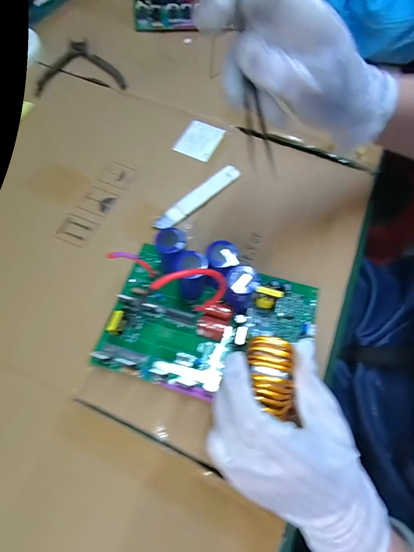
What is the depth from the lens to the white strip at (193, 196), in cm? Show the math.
Edge pixels: (155, 228), (236, 168)
True span parallel to the image plane: about 12.4 cm
Span in pixels = sqrt((236 - 155)^2 + (228 - 168)^2) = 101 px
Focal length: about 300 px
Distance from the camera = focal length * true span / span in pixels = 300 * 12.4 / 101 = 36.8 cm
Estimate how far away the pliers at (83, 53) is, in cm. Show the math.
Edge pixels: (35, 90), (127, 83)
True span parallel to the image plane: about 14.4 cm
Span in pixels = sqrt((127 - 35)^2 + (90 - 83)^2) = 92 px
Distance from the camera = focal length * true span / span in pixels = 300 * 14.4 / 92 = 47.0 cm
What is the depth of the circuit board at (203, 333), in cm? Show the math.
Edge pixels: (108, 257), (314, 320)
True span parallel to the image plane: about 19.5 cm
Span in pixels = sqrt((314 - 108)^2 + (320 - 257)^2) = 215 px
Distance from the camera = focal length * true span / span in pixels = 300 * 19.5 / 215 = 27.2 cm
